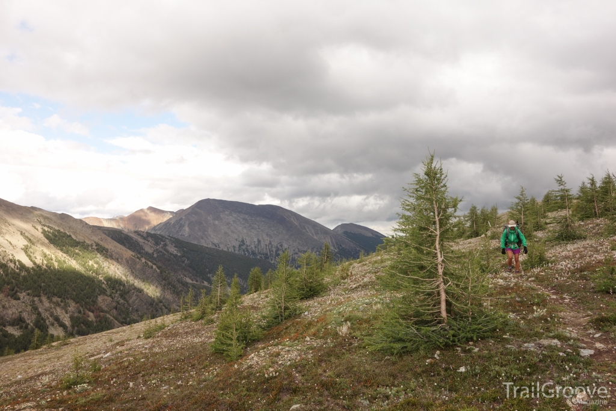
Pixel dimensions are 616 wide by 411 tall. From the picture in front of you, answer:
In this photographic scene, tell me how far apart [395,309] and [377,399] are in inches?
158

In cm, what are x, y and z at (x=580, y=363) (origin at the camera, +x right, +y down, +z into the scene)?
(919, 531, 884)

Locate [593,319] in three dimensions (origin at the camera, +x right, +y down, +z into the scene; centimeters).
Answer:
(1214, 484, 1116)

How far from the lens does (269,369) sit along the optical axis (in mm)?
14391

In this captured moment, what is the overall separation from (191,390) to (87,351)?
3399 centimetres

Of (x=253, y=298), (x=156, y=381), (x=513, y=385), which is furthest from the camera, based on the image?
(x=253, y=298)

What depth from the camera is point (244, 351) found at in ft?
66.6

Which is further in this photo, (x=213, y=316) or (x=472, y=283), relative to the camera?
(x=213, y=316)

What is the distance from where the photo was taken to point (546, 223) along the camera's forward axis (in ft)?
135

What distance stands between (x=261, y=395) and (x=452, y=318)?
31.2 ft

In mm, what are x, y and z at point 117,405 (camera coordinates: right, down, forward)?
(-10428, 10904, 14328)

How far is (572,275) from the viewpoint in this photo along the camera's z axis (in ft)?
55.3

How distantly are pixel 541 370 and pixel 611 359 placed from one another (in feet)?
7.07

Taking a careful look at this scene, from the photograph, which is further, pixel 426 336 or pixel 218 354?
pixel 218 354

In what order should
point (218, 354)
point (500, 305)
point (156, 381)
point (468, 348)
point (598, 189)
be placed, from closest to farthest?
point (468, 348) → point (500, 305) → point (156, 381) → point (218, 354) → point (598, 189)

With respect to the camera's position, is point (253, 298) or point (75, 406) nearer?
point (75, 406)

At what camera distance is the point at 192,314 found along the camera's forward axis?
4816cm

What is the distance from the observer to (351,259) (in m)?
66.8

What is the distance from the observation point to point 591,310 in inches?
481

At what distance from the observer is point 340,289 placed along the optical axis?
111ft

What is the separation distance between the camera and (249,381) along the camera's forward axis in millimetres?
13742

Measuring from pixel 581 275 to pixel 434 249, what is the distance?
1234cm

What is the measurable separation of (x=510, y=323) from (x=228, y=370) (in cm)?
1553
